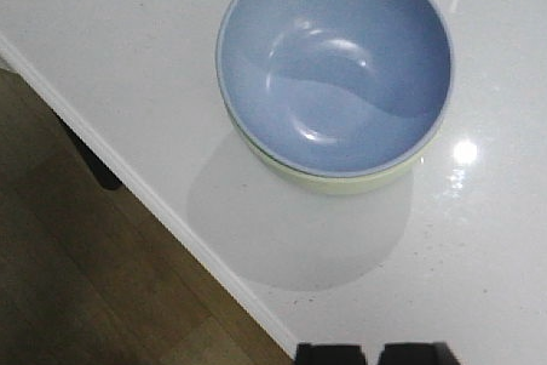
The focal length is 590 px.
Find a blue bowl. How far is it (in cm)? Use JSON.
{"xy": [334, 57], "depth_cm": 38.8}
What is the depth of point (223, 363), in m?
1.018
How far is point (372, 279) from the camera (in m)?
0.365
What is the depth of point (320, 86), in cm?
38.5
